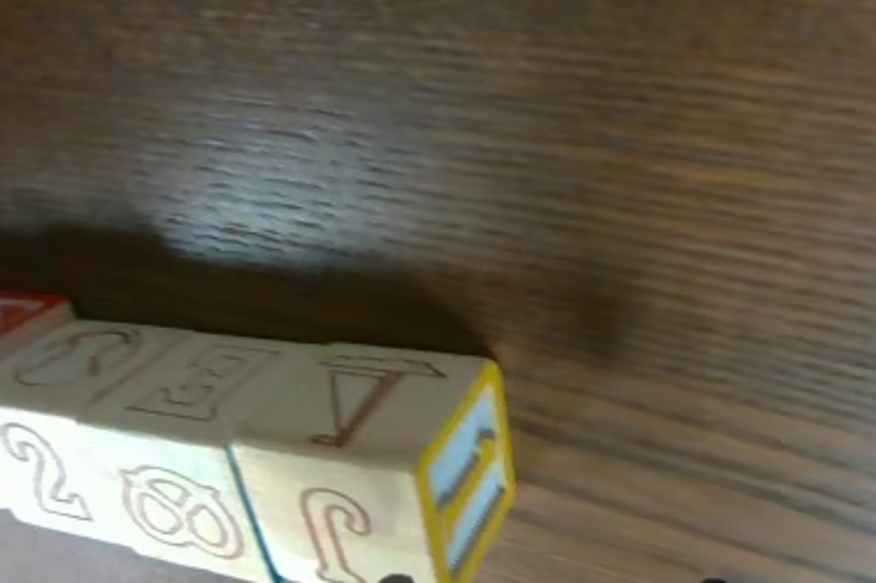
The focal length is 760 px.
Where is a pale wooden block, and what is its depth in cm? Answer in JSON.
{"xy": [17, 407], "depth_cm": 12.3}
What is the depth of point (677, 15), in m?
0.09
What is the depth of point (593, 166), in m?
0.10
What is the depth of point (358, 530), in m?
0.11
